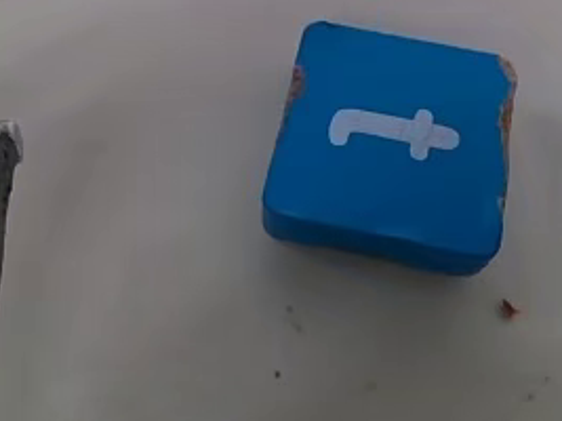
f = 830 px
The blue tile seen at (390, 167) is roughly 3 cm across.
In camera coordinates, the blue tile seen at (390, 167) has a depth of 11 cm.
